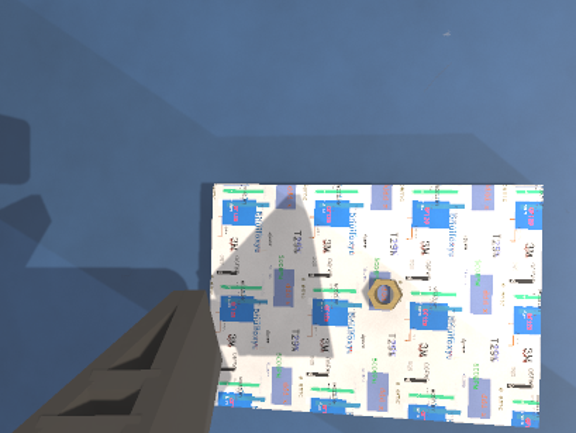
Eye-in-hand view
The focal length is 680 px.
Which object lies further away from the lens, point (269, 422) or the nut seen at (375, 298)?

Point (269, 422)

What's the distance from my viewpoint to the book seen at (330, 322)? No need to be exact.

385 mm

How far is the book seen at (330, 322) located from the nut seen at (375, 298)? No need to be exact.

32 mm

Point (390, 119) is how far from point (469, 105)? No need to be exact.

48 mm

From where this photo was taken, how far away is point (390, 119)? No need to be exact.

413 mm

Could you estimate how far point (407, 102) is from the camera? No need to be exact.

410 mm

